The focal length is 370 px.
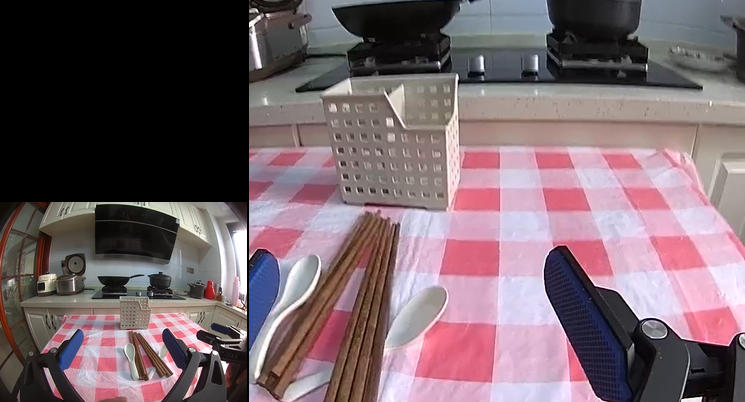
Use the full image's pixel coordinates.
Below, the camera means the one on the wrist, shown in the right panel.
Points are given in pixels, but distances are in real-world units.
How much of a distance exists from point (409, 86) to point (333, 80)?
32.8cm

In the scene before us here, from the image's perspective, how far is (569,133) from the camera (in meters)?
0.60

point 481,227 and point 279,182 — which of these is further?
point 279,182

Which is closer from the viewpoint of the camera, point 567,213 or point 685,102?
point 567,213

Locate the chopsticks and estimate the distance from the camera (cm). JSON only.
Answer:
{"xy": [362, 306], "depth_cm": 29.5}

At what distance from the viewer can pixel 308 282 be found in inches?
12.04

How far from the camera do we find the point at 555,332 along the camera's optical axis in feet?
0.95

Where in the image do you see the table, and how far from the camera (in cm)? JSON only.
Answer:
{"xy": [520, 380], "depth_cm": 25.1}

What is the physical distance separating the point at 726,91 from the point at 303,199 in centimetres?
79.3

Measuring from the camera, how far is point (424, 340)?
0.28 m

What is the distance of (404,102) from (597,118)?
309 mm

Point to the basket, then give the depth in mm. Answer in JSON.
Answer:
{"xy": [395, 147], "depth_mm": 404}

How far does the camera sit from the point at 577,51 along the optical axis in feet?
2.42

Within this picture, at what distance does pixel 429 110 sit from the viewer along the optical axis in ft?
1.49

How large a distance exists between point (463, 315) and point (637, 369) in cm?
24.4

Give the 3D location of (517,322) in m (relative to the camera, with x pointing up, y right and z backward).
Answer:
(-0.102, 0.021, -0.301)

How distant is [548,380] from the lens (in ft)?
0.82

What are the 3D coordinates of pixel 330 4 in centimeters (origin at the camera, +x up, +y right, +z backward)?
(63.5, -51.4, -98.4)

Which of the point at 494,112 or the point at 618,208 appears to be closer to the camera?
the point at 618,208

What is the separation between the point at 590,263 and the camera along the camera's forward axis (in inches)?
14.39
